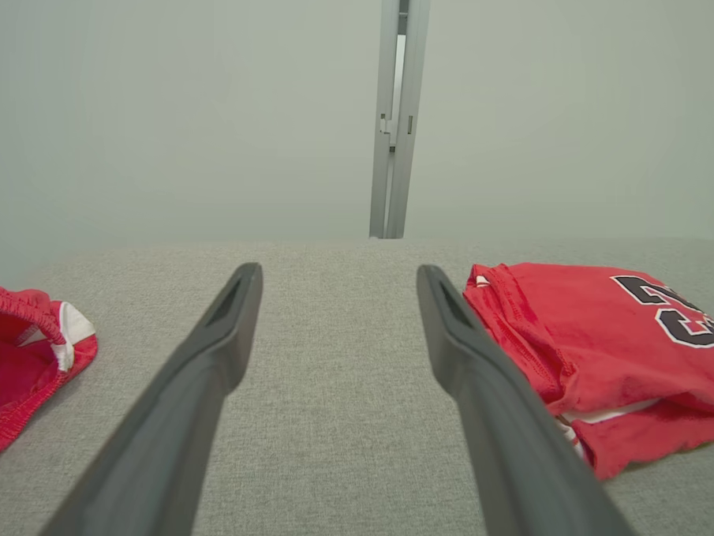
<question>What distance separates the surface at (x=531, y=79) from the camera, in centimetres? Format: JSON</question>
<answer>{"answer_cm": 76.0}</answer>
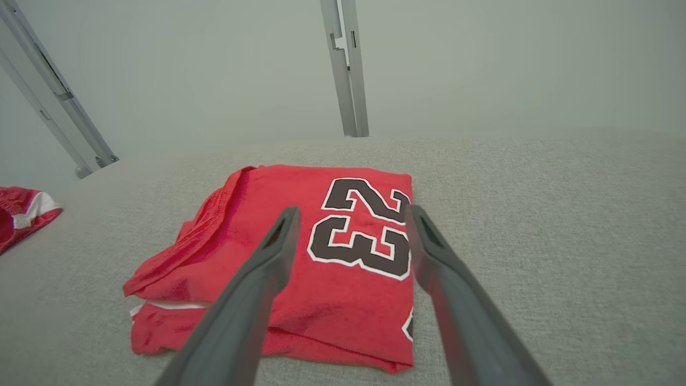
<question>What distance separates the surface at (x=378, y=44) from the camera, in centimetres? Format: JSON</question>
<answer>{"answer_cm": 62.3}</answer>
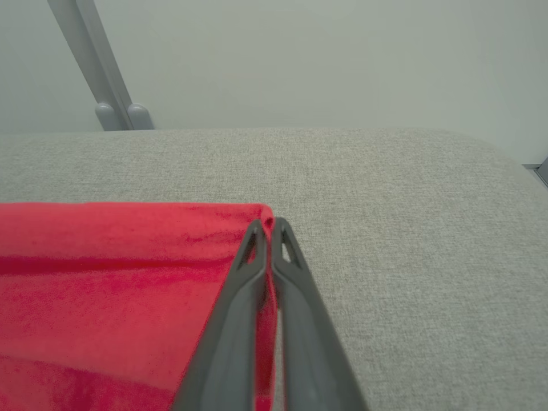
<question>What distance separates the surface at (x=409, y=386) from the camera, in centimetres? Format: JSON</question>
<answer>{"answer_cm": 13.5}</answer>
